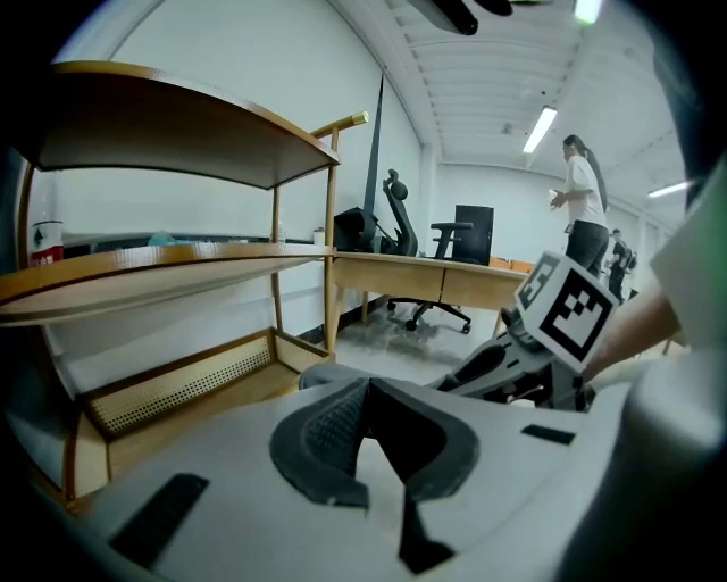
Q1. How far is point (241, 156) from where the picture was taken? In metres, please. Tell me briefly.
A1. The depth is 0.259 metres.

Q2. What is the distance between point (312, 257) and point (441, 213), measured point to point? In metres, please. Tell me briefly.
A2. They're about 4.171 metres apart.

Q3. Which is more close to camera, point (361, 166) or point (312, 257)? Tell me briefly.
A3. It's point (312, 257).

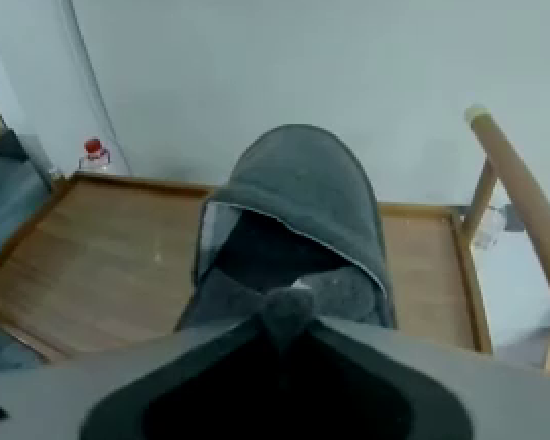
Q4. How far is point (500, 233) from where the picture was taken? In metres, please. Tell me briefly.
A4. The depth is 0.507 metres.

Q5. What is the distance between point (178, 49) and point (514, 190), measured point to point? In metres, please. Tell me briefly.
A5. They're about 0.530 metres apart.

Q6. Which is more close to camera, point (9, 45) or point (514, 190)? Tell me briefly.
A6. It's point (514, 190).

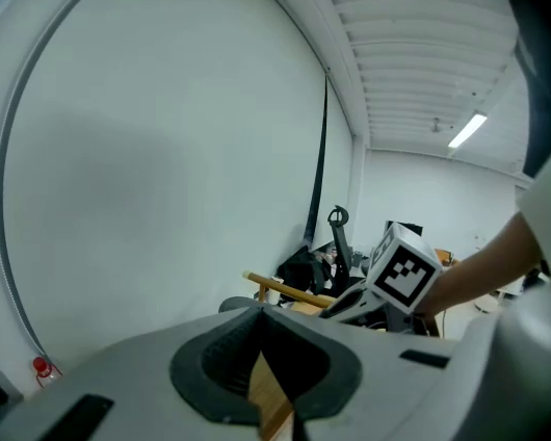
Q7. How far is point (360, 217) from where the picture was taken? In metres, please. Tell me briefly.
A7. The depth is 3.730 metres.

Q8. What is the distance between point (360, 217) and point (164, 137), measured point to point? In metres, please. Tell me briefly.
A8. They're about 4.160 metres apart.

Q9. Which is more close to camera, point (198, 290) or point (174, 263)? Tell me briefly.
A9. It's point (174, 263).

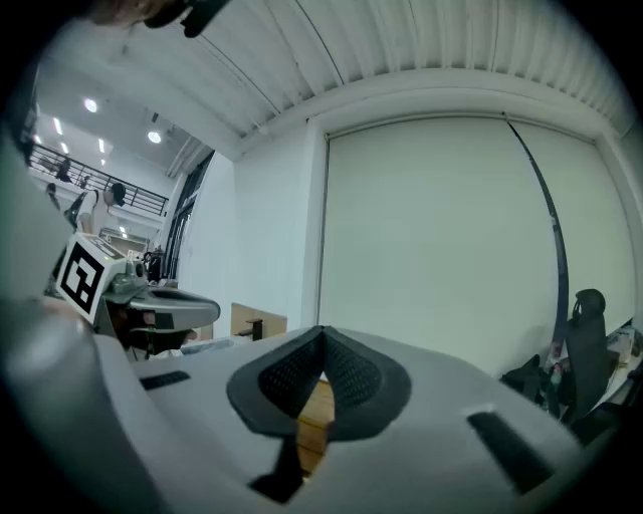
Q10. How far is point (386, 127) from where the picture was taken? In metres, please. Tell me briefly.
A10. The depth is 1.058 metres.

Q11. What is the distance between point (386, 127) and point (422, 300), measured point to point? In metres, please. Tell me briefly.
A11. They're about 1.420 metres apart.

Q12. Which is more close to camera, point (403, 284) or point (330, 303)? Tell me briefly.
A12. It's point (403, 284).

